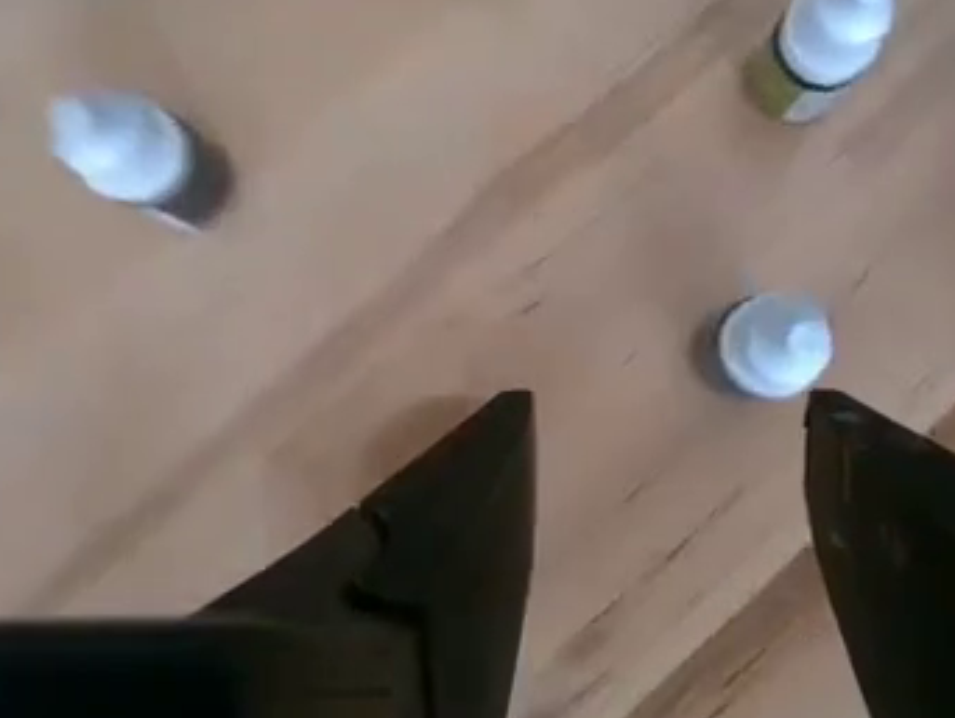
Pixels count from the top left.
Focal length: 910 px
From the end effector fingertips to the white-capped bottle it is 4.2 cm.
